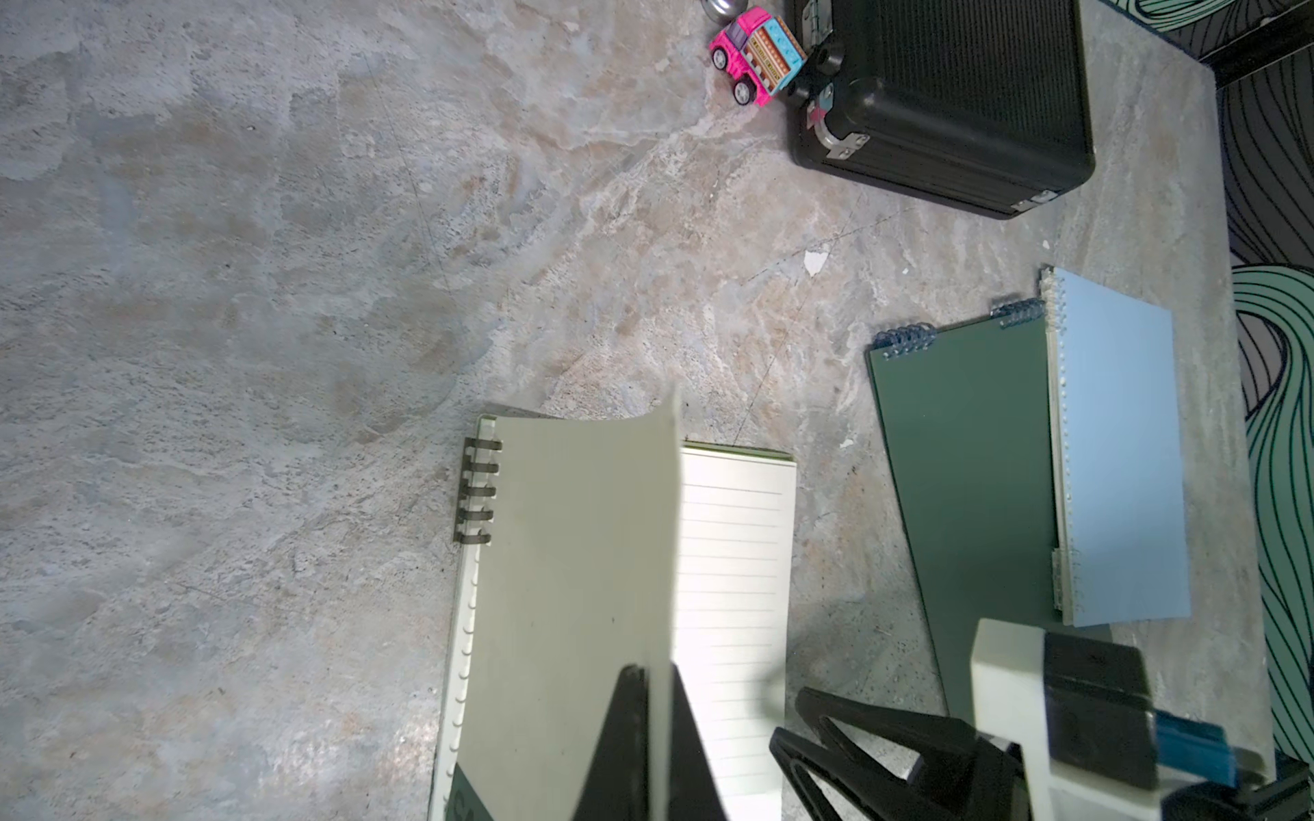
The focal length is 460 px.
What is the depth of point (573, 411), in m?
0.24
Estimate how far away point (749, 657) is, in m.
0.26
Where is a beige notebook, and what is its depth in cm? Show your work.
Pixel: (690, 591)
Edge pixels: (456, 608), (786, 622)
Span in the image = √((786 - 456)² + (622 - 608)²) = 330 px
Real span ≈ 18.2 cm
Depth = focal length × real span / span in the image = 460 × 18.2 / 330 = 25.4 cm
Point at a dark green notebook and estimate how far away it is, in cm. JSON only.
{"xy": [960, 386], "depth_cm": 33.4}
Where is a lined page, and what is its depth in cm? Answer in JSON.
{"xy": [736, 497], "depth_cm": 26.6}
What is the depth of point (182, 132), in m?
0.19
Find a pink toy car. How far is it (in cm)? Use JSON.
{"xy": [755, 49], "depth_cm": 26.1}
